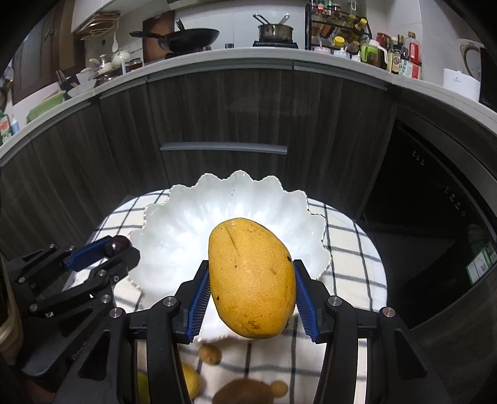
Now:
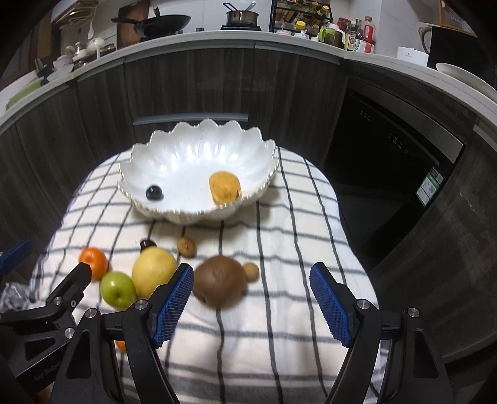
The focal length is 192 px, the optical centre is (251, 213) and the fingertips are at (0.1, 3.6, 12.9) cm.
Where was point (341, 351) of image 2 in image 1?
out of view
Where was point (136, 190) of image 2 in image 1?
[150, 270]
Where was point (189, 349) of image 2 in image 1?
out of view
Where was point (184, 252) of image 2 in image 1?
[207, 361]
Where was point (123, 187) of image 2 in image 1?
[133, 274]
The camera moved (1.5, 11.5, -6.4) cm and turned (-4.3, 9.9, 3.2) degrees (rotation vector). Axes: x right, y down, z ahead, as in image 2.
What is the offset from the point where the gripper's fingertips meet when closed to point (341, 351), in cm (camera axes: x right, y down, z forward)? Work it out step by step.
In image 1: out of view, so can't triangulate
Estimated depth ~ 16.7 cm
Right of the camera ~ 10.8 cm
Down from the camera ~ 16.6 cm
Offset = (right, down, depth) - fingertips = (10.8, 16.6, 16.7) - (0.1, 3.6, 12.9) = (10.7, 13.0, 3.8) cm
Between the fingers? no
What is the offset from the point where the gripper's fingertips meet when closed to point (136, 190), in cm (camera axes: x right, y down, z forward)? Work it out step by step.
In image 1: (150, 270)
Lens distortion: too large to triangulate
Estimated depth ~ 28.4 cm
Right of the camera ~ -19.6 cm
Down from the camera ~ -4.0 cm
Offset = (right, down, depth) - fingertips = (-19.6, -4.0, 28.4) - (0.1, 3.6, 12.9) = (-19.7, -7.6, 15.5) cm
Between the fingers? no
